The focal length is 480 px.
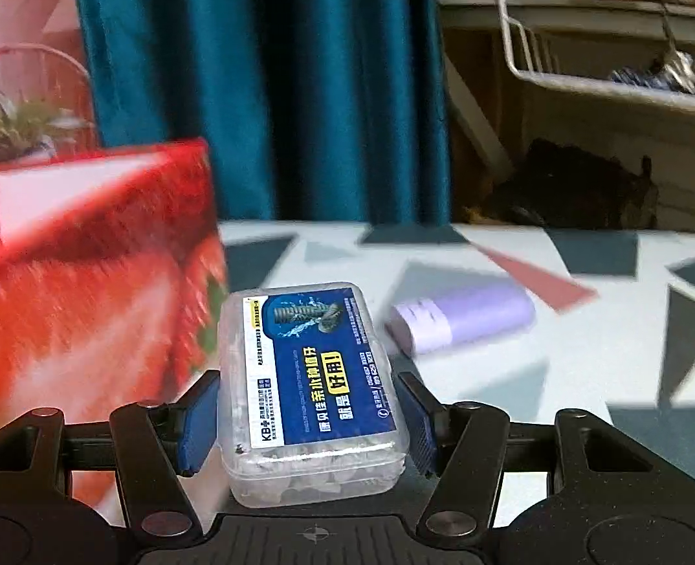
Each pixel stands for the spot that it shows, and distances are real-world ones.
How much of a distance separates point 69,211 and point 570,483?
7.42 inches

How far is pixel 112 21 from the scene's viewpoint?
453mm

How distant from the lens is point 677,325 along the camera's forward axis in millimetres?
293

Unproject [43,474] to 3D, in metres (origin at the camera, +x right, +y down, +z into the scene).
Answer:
(-0.046, 0.030, 0.060)

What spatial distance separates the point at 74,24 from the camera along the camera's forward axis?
849 millimetres

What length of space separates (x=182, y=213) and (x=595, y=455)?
0.238m

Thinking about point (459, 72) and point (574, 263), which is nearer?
point (574, 263)

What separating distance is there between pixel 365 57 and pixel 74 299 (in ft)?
1.666

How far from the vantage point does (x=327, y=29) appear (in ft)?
1.556

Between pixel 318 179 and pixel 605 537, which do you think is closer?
pixel 605 537

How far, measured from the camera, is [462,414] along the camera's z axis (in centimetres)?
9.5

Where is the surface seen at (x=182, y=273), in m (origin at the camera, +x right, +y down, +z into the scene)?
(-0.093, -0.005, 0.263)

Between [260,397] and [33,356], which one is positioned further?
[33,356]

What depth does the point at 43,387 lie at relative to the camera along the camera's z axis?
0.156 meters

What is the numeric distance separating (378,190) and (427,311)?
0.392 m

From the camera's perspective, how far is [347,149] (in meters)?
0.540

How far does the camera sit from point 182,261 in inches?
10.25

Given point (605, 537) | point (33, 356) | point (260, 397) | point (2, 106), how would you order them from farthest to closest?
1. point (2, 106)
2. point (33, 356)
3. point (260, 397)
4. point (605, 537)

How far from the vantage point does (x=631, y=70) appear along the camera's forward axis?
0.466 m

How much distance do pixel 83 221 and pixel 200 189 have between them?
10.6cm

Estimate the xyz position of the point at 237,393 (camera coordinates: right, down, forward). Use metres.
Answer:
(-0.028, 0.029, 0.121)

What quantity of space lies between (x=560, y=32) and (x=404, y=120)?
9.87 inches

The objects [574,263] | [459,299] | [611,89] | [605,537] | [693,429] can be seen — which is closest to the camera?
[605,537]
